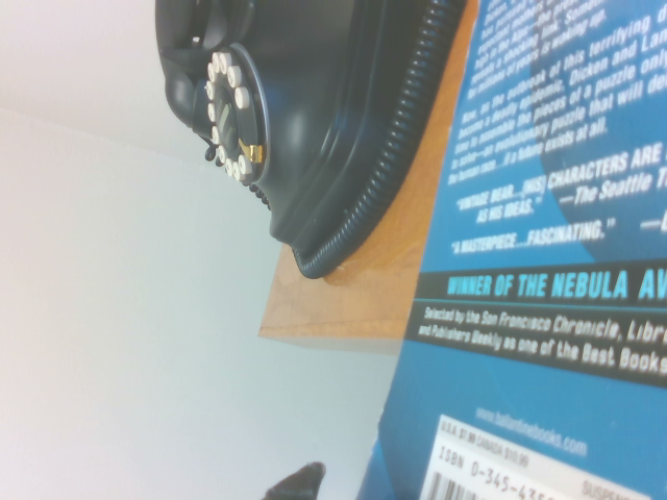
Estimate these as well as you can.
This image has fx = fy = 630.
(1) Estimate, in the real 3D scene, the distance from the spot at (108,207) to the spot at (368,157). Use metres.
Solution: 1.437 metres
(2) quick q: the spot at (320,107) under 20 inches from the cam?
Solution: yes
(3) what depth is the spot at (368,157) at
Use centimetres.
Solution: 32.6 centimetres
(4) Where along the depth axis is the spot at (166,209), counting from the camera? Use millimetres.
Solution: 1675 millimetres
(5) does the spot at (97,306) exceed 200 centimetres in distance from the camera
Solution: no
